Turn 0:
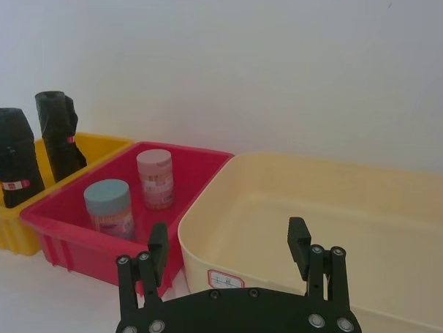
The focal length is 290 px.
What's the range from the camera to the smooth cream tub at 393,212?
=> Roughly 15.9 inches from the viewpoint.
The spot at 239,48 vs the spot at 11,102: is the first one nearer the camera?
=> yes
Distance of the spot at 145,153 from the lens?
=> The depth is 16.7 inches.
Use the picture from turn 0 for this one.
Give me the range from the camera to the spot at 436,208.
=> Around 15.0 inches.
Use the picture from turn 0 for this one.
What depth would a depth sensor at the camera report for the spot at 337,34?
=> Roughly 15.4 inches from the viewpoint.
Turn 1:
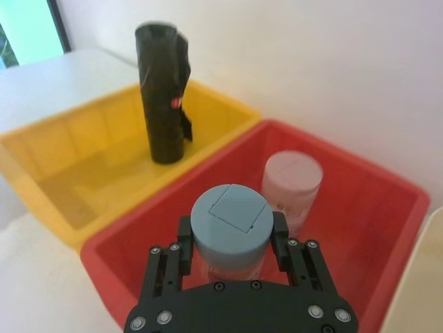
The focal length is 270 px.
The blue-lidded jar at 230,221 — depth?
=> That's 6.3 inches.
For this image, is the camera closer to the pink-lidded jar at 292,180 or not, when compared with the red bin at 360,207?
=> yes
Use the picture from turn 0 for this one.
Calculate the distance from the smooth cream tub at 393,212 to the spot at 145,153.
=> Around 14.2 inches.
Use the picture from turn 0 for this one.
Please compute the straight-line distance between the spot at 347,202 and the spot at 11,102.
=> Straight line: 30.0 inches.
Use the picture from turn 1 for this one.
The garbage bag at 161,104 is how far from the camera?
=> 11.6 inches, roughly.
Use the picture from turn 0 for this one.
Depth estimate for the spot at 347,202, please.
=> Depth: 16.6 inches.
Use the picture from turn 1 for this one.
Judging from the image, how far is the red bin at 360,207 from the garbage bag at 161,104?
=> The distance is about 9.3 inches.
